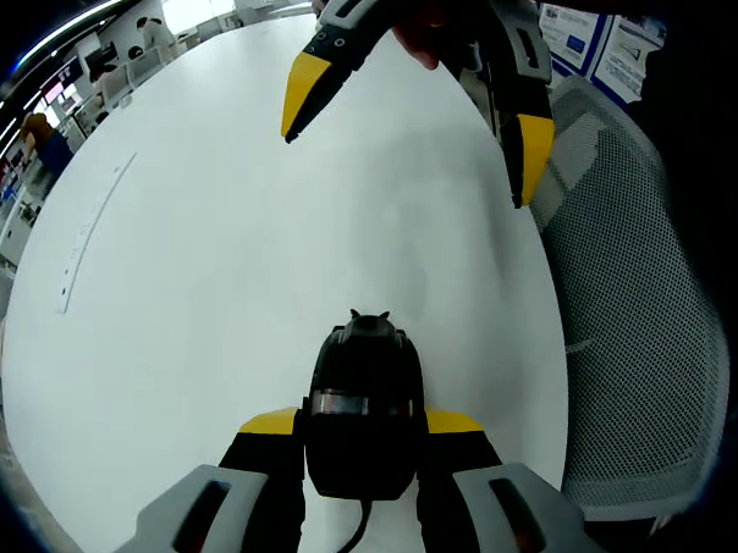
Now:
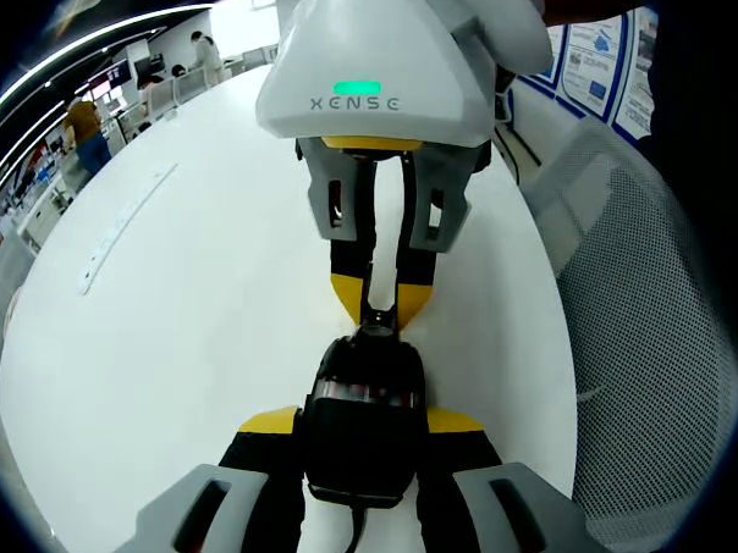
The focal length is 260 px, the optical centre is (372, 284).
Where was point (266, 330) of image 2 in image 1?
[254, 319]
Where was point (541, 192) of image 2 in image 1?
hidden
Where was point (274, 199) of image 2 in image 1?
[242, 175]
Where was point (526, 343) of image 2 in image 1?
[515, 307]
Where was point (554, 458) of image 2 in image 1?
[547, 419]
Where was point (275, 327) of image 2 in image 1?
[262, 316]
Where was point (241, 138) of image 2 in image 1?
[201, 113]
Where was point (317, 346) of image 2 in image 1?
[307, 330]
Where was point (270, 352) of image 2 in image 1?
[261, 342]
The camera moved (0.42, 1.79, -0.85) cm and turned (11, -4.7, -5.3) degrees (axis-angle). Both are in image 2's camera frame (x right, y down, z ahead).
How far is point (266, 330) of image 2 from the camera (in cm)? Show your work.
Same point in image 1: (254, 319)
Lens distortion: too large to triangulate
Depth: about 18.5 cm
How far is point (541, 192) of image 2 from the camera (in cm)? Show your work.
Same point in image 1: hidden, so can't triangulate
Depth: about 27.6 cm
